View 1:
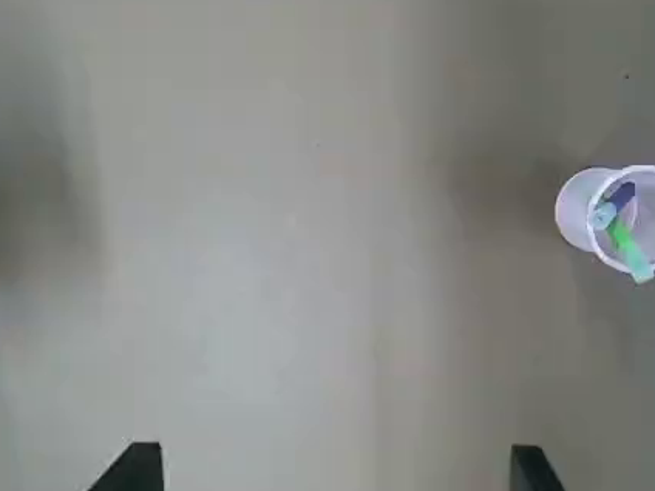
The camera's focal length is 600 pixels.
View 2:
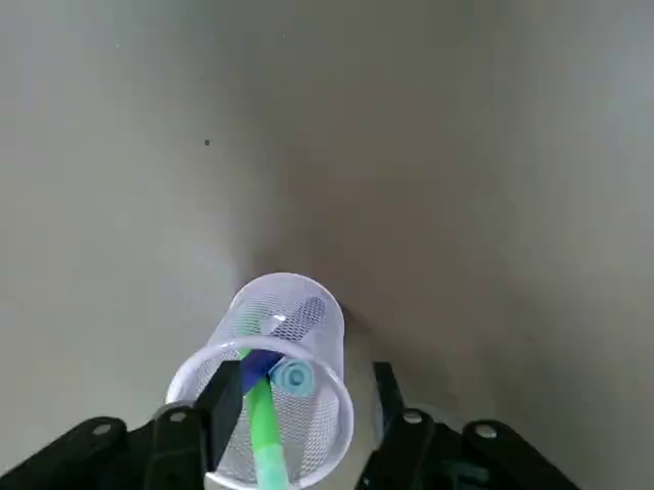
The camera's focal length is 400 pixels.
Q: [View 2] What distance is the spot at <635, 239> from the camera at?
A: The depth is 25.2 centimetres.
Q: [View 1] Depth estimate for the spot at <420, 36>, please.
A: I'd estimate 55.7 centimetres.
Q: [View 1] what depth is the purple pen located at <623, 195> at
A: Estimated at 52.2 centimetres.
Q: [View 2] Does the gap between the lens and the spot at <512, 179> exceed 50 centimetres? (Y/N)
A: N
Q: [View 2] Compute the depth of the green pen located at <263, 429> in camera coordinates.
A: Roughly 20.7 centimetres from the viewpoint.
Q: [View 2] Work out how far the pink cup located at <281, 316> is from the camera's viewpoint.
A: Maybe 19.7 centimetres.
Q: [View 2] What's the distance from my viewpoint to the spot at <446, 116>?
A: 23.3 centimetres.
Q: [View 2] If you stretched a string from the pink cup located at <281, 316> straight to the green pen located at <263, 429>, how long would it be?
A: They're about 6.3 centimetres apart.
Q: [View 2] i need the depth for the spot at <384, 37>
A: About 22.1 centimetres.
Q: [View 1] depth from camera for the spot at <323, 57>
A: Depth: 56.4 centimetres.
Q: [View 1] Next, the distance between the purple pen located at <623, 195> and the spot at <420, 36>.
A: 23.6 centimetres or so.
